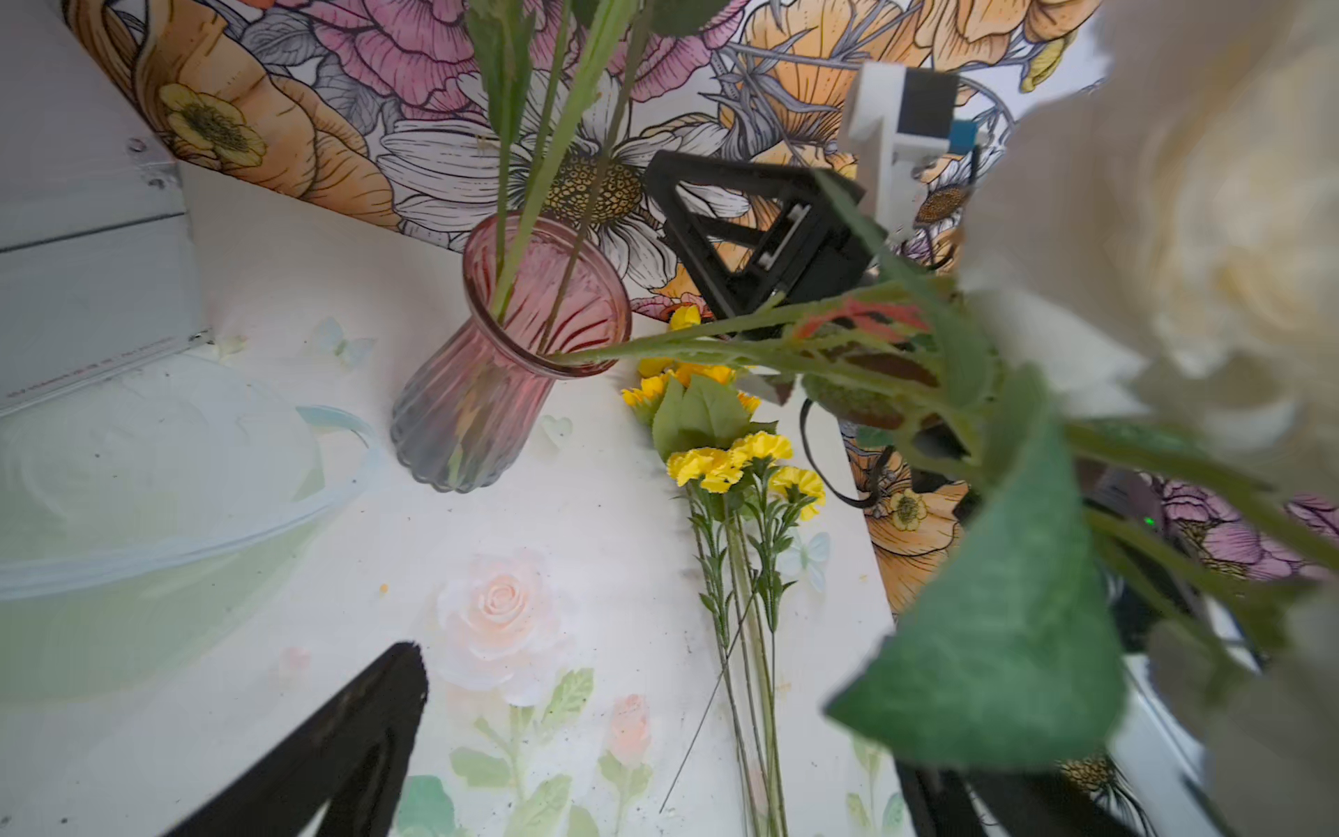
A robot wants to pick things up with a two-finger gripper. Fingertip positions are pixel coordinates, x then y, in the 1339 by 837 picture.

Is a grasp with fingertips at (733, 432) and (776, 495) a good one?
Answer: Yes

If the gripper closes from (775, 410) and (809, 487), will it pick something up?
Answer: No

